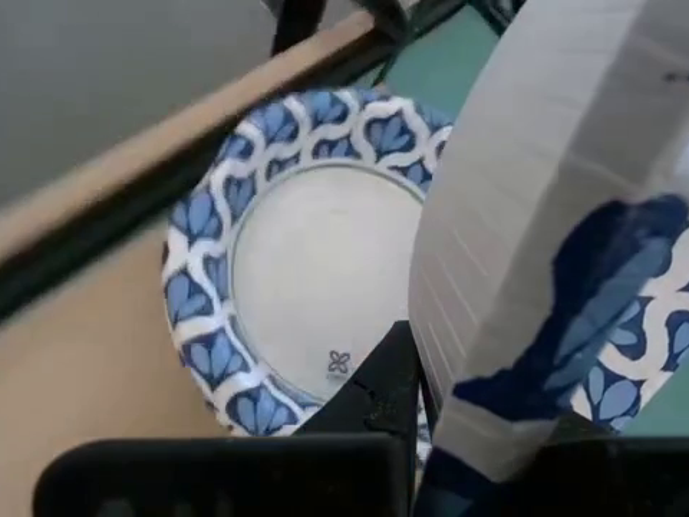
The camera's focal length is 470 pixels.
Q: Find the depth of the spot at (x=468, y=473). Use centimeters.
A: 5.9 cm
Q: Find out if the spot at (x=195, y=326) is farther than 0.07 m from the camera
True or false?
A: true
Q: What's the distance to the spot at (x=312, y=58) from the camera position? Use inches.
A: 12.5 in
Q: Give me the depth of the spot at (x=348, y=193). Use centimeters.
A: 21.5 cm
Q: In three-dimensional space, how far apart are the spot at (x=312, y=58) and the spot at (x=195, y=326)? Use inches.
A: 8.9 in
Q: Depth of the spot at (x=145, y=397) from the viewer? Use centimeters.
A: 20.8 cm
